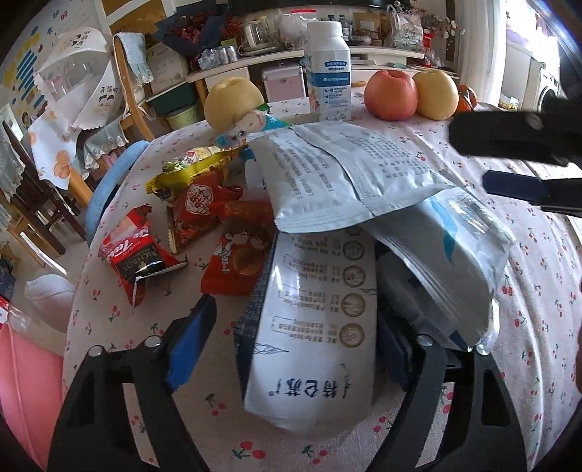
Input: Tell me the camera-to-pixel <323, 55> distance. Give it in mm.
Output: 182 mm
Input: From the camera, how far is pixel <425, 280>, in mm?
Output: 78 mm
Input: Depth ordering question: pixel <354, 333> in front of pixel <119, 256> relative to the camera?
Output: yep
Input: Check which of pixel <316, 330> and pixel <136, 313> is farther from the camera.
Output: pixel <136, 313>
